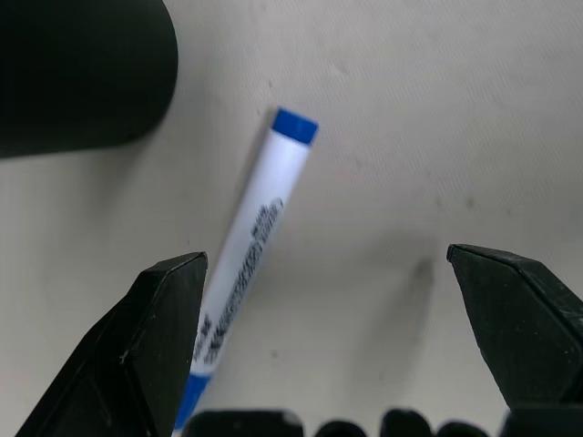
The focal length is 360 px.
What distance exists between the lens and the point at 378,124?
0.367 ft

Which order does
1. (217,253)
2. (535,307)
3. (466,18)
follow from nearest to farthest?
(535,307) < (466,18) < (217,253)

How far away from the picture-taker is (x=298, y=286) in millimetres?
129

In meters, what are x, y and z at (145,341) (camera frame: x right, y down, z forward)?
(-0.026, 0.022, 0.064)

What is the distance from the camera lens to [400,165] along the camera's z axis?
114 millimetres

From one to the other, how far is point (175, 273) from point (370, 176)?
0.223ft

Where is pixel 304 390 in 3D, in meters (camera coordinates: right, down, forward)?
(0.005, 0.066, 0.139)

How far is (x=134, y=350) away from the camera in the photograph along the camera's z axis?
0.199 ft

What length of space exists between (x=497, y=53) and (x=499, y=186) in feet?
0.127

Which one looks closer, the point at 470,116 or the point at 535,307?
the point at 535,307

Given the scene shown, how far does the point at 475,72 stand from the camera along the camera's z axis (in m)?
0.104

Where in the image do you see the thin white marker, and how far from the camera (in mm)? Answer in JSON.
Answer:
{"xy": [246, 246], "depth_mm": 122}

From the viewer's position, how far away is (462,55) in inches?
4.06

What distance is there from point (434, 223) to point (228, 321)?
79 mm

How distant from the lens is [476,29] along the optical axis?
0.101m

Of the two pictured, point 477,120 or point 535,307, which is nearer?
point 535,307

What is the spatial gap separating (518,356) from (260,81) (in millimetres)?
101

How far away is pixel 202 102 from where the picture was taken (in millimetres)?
120
